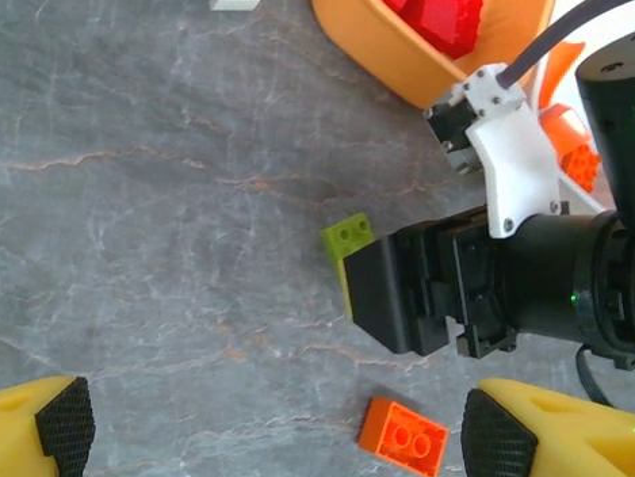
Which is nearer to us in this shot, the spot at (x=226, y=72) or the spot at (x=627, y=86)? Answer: The spot at (x=627, y=86) is in front.
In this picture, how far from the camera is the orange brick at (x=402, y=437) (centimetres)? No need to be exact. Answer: Roughly 33 centimetres from the viewpoint.
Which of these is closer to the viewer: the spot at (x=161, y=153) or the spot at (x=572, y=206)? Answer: It's the spot at (x=161, y=153).
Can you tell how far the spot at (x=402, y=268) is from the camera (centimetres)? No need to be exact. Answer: About 27 centimetres from the camera.
